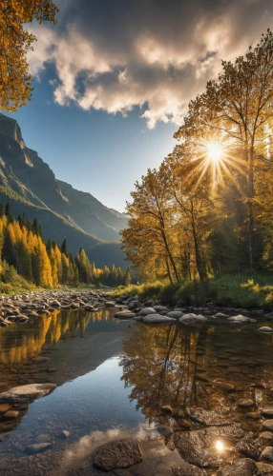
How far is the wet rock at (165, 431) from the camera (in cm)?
340.8
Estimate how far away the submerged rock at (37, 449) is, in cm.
300.6
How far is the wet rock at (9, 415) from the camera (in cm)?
380.1
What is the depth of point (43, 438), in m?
3.227
